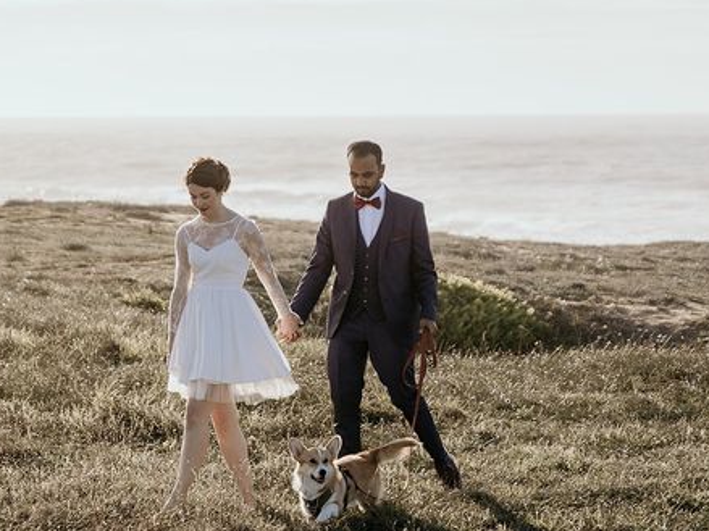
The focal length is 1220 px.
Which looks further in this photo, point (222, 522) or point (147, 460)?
point (147, 460)

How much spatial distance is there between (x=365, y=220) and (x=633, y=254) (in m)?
25.5

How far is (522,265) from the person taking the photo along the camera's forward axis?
2724 centimetres

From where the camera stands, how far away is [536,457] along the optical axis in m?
10.7

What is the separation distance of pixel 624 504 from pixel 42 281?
13373 mm

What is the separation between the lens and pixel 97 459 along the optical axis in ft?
33.9

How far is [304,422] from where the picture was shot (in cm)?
1197

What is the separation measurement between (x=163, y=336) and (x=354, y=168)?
7.25m

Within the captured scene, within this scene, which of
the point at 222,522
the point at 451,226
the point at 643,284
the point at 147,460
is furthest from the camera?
the point at 451,226

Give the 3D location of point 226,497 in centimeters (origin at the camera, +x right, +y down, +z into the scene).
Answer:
(-94, 172, 894)

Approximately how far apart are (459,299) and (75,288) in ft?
20.6

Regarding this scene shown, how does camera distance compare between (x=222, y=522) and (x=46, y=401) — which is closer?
(x=222, y=522)

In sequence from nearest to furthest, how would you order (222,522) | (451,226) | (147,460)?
(222,522) < (147,460) < (451,226)

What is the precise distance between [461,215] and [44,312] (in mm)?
62186

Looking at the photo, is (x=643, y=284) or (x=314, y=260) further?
(x=643, y=284)

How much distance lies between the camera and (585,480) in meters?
9.97

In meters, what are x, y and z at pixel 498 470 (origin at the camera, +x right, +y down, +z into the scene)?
(1.22, 1.74, 10.37)

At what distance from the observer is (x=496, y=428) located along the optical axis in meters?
12.2

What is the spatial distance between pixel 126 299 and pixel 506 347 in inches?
229

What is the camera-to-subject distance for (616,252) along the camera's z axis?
33839 millimetres

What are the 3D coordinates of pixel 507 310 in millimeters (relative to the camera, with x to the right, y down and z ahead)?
(2339, 691, 18641)

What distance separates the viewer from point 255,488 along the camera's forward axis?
9.69 meters

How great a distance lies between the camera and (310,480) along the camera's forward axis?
8314 millimetres
